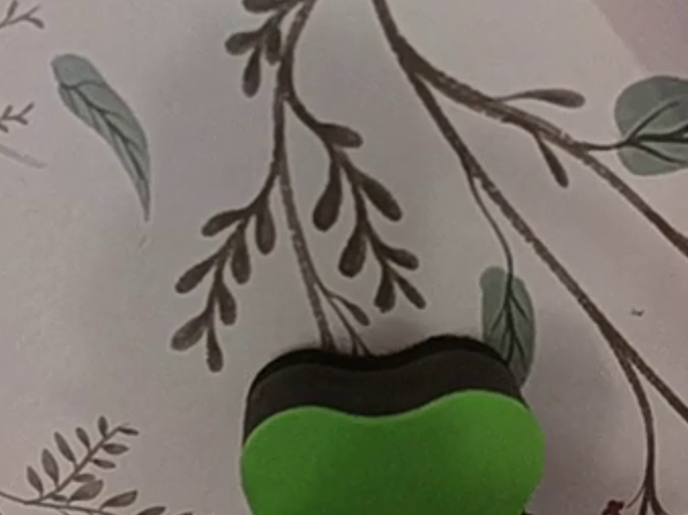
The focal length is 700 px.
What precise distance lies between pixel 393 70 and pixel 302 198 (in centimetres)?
2.1

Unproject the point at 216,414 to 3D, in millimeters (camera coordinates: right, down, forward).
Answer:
(-19, 24, 102)

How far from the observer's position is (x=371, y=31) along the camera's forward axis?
87 mm

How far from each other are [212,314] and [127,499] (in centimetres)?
3.7

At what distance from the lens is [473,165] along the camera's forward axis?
0.302 ft

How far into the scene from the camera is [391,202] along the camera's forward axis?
0.093 m

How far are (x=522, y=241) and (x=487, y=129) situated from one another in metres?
0.017

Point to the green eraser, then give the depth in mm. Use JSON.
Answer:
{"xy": [387, 511], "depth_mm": 84}

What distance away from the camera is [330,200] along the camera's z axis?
3.67 inches

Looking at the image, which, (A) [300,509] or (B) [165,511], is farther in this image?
(B) [165,511]

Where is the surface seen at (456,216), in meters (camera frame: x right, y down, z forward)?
(0.015, -0.006, 0.094)

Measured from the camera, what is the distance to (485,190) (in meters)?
0.093

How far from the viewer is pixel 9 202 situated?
9.2 cm

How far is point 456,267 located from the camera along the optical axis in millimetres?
96

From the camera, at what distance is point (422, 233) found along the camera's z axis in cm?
9.5
